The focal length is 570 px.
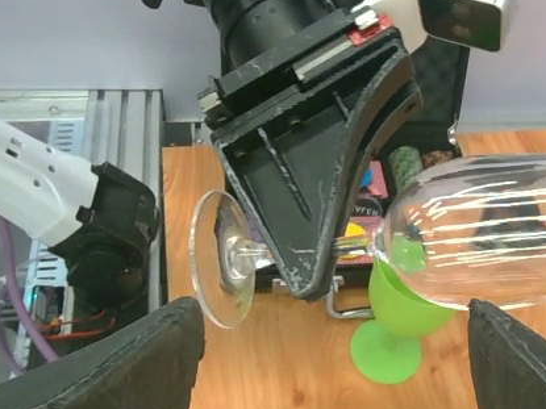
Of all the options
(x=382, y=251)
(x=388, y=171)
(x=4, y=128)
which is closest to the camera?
(x=382, y=251)

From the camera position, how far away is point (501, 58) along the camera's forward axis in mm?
795

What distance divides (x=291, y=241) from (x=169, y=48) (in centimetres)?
54.9

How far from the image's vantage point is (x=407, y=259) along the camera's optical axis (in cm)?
23.5

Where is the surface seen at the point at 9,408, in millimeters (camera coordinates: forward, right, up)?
(83, -36, -29)

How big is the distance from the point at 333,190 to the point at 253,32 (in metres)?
0.088

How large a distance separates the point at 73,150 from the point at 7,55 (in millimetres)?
140

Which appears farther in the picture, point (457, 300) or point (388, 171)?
point (388, 171)

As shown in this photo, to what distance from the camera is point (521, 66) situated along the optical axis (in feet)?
2.653

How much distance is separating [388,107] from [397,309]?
208mm

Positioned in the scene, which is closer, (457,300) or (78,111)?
(457,300)

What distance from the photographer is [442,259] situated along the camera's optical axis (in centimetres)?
22.5

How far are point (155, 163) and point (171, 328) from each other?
606mm

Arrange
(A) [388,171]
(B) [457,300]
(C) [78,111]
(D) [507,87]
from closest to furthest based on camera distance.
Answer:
(B) [457,300] < (A) [388,171] < (C) [78,111] < (D) [507,87]

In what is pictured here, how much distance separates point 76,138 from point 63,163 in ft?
0.867

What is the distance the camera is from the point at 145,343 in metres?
0.114

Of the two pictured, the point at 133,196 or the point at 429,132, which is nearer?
the point at 133,196

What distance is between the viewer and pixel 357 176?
27.5cm

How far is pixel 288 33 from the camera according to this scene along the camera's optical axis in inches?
10.95

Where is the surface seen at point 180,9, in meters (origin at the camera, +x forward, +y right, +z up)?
(0.712, -0.106, 0.231)

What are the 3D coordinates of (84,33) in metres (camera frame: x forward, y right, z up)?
(0.726, -0.219, 0.202)

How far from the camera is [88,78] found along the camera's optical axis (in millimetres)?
775

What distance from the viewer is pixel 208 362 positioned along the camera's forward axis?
1.820 feet
